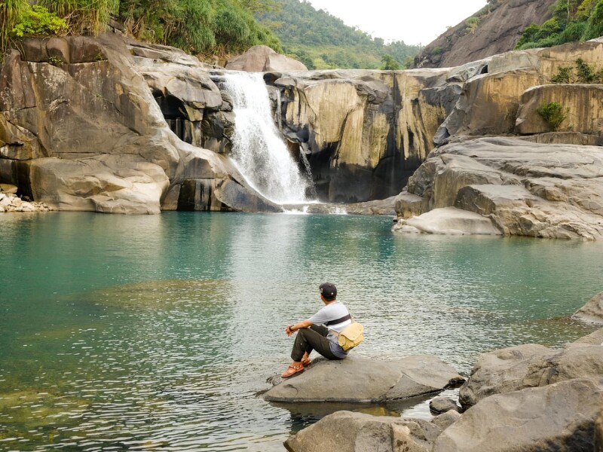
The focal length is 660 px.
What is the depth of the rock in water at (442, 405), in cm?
707.8
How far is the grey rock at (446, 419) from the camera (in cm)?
595.7
